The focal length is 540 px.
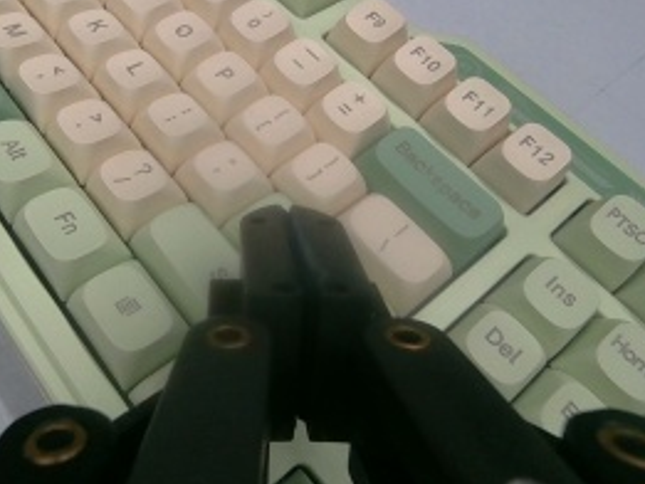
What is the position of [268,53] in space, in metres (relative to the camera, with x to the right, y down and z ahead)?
(-0.015, -0.051, 0.145)

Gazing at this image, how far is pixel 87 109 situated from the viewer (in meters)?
0.122

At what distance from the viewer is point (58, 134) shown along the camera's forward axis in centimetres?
11.9

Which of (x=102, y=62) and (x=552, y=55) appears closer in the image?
(x=102, y=62)

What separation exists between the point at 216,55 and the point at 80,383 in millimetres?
90

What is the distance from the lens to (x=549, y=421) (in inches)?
4.47

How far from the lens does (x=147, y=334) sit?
10.0 cm

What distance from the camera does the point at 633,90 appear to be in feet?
0.786

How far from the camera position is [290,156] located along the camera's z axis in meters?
0.134

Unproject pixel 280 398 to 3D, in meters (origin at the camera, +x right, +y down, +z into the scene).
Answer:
(-0.006, 0.023, 0.080)

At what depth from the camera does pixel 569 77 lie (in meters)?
0.234

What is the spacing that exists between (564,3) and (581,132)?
5.18 inches

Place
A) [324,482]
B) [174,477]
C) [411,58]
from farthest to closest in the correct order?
[411,58] > [324,482] > [174,477]

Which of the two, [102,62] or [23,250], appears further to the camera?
[102,62]

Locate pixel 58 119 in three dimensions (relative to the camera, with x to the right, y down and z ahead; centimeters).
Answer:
(-6.2, -2.9, 11.9)

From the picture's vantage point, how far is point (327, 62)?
14.5cm

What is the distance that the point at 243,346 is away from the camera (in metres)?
0.069

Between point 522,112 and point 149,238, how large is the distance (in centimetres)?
10.9

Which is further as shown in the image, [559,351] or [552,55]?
[552,55]

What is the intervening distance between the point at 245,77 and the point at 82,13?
0.161ft

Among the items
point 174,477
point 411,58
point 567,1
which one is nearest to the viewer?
point 174,477

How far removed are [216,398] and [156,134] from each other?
0.083m

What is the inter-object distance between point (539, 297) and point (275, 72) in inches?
3.31
